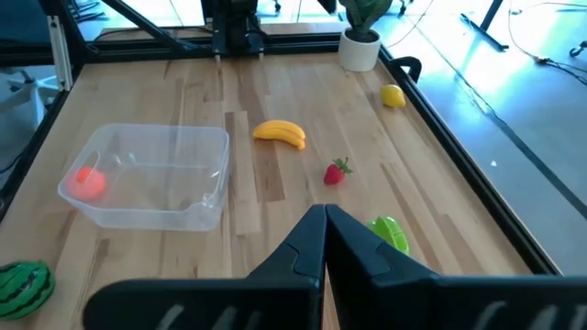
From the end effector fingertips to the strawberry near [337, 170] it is 38.1 centimeters.
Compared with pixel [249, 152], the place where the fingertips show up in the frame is lower.
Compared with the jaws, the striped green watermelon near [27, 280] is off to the left.
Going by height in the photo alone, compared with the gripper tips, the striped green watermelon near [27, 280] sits lower.
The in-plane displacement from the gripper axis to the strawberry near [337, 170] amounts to 5.4 centimeters to the right and 12.0 centimeters down.
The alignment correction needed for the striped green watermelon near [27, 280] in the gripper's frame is 29.9 centimeters to the left and 17.0 centimeters down.
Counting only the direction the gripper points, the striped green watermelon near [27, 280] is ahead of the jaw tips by 15.7 centimeters.
